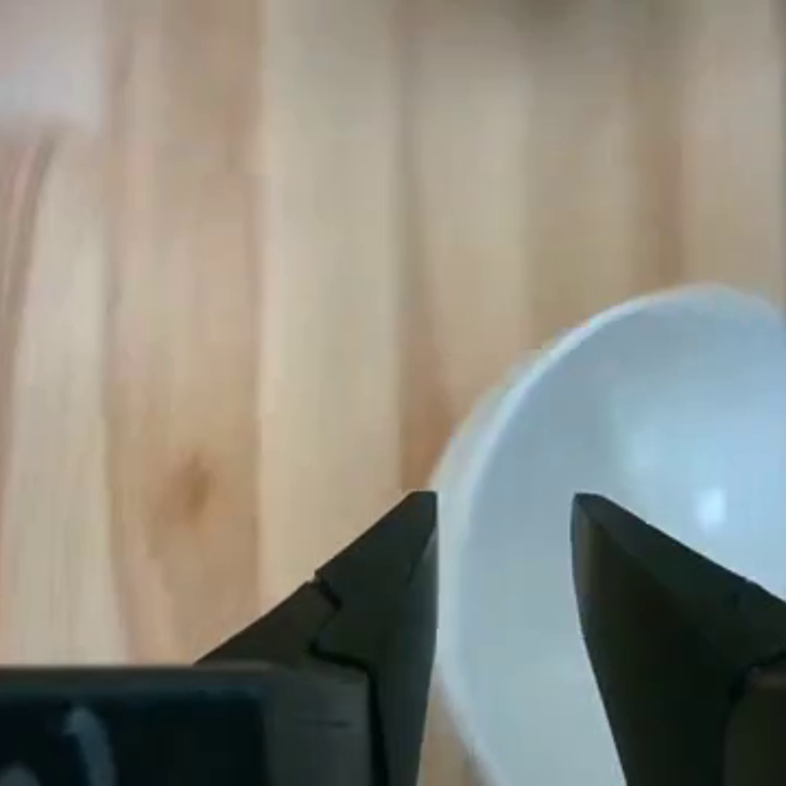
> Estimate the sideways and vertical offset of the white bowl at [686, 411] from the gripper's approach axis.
Right by 2.6 in / down by 1.0 in
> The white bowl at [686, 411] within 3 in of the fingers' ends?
No
